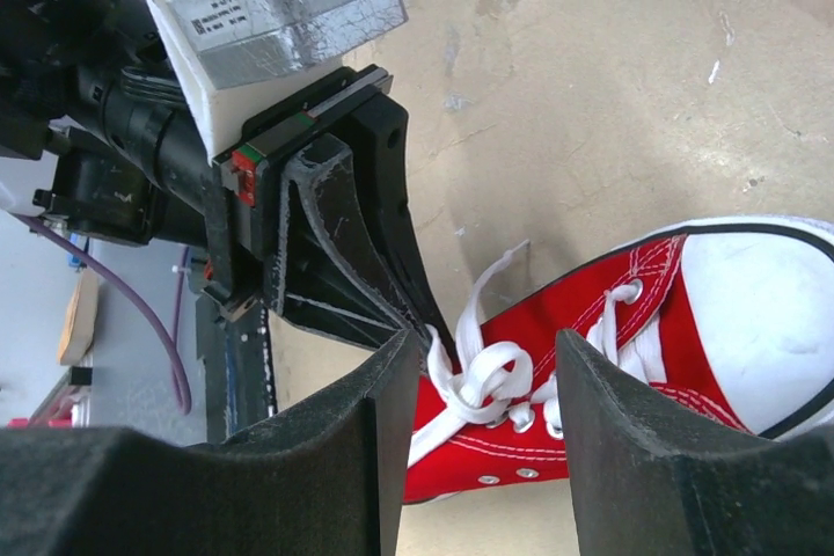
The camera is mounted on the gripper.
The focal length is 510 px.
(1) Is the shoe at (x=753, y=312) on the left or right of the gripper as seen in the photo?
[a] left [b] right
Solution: b
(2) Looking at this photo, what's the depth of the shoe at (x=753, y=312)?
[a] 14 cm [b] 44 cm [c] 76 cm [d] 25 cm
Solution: a
